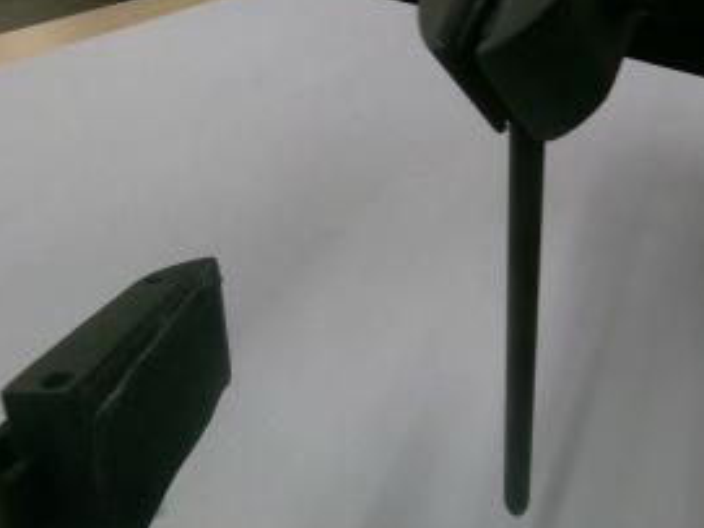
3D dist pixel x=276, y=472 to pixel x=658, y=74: 16 in.
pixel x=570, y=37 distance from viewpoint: 3 in.
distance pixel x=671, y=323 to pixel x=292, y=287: 6 in.
